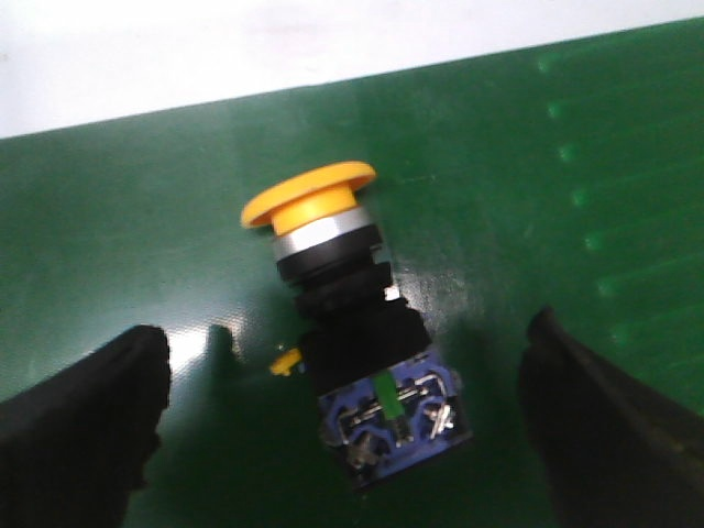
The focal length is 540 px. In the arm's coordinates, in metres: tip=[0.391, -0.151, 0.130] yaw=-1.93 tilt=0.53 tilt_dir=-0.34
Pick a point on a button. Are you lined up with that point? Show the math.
Button: at (350, 352)
Going straight down, the gripper lands at: (349, 385)
Gap right in the picture ≈ 0.000 m
Gap up in the picture ≈ 0.008 m
Picture right, in the arm's axes = (cos(yaw), sin(yaw)) = (cos(-1.93), sin(-1.93)) = (-0.352, -0.936)
Picture up, in the arm's axes = (-sin(yaw), cos(yaw)) = (0.936, -0.352)
Move = gap right × picture right + gap up × picture up = 0.000 × (-0.352, -0.936) + 0.008 × (0.936, -0.352) = (0.007, -0.003) m
Target = tip + move = (0.391, -0.151) + (0.007, -0.003) = (0.398, -0.154) m
Length of the move = √(0.007² + (-0.003)²) = 0.008 m
Lined up (within 0.02 m)? 0.008 < 0.02, so yes
